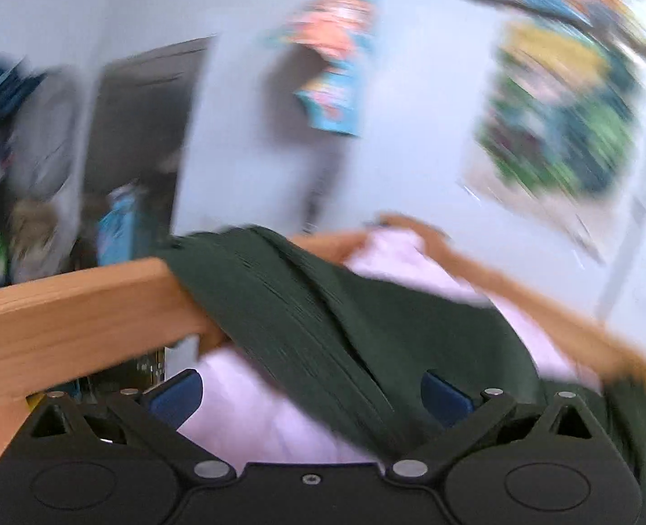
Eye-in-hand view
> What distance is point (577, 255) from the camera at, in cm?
43.0 cm
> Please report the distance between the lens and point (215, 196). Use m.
0.862 m
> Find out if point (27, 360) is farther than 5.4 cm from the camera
Yes
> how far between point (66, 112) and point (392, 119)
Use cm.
173.1 cm
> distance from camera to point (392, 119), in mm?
577 mm
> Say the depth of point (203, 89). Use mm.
857 mm
